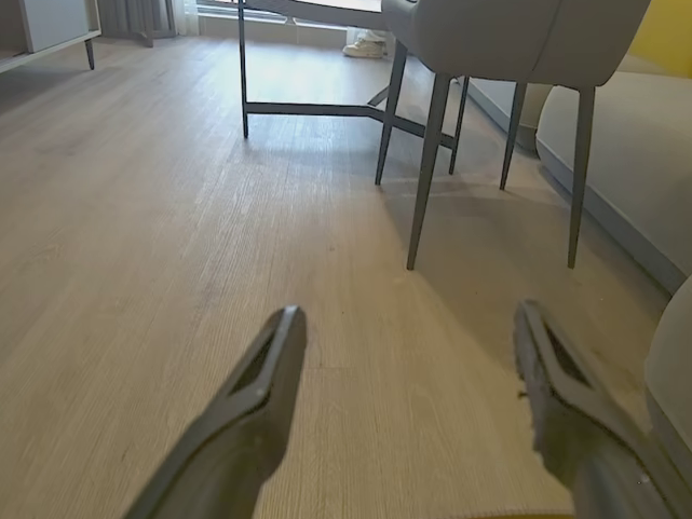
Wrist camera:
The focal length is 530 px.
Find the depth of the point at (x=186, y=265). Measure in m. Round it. 1.17 m
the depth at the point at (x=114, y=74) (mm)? 2601 mm
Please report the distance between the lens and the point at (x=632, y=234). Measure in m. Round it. 1.17 m
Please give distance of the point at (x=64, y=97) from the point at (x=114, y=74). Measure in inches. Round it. 17 in
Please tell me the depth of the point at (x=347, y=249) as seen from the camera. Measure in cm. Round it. 123 cm
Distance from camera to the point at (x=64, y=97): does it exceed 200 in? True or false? False
